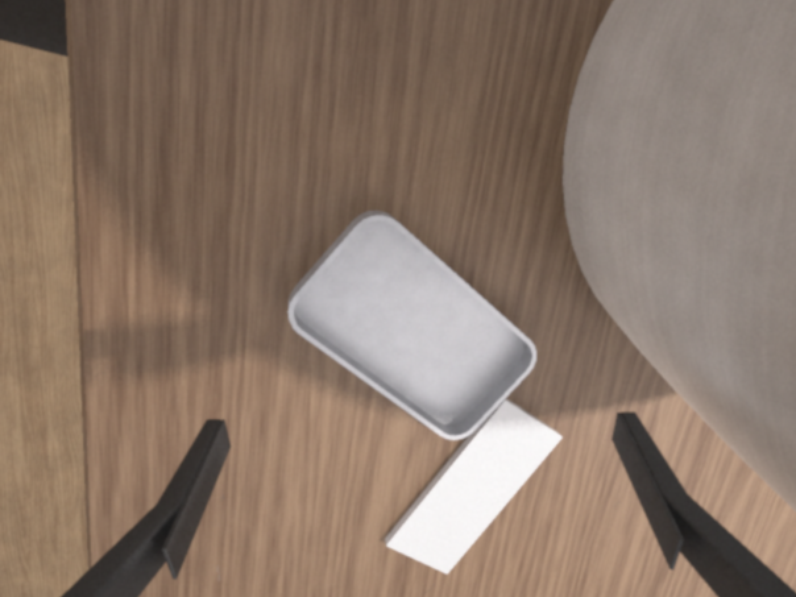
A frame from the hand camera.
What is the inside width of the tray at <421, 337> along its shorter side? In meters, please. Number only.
0.048

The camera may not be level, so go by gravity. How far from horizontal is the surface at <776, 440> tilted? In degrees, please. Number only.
85

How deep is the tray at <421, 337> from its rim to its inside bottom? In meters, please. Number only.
0.008

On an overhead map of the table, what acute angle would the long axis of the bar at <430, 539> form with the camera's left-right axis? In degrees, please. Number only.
52

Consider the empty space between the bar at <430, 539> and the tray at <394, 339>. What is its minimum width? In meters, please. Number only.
0.005

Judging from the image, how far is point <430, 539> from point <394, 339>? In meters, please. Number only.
0.096

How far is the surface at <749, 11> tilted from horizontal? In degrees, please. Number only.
84

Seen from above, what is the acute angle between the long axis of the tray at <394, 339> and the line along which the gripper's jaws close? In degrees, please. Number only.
44

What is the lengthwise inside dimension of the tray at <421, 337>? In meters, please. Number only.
0.086

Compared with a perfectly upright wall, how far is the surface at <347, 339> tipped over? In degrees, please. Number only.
90

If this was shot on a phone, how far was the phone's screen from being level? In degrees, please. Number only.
21

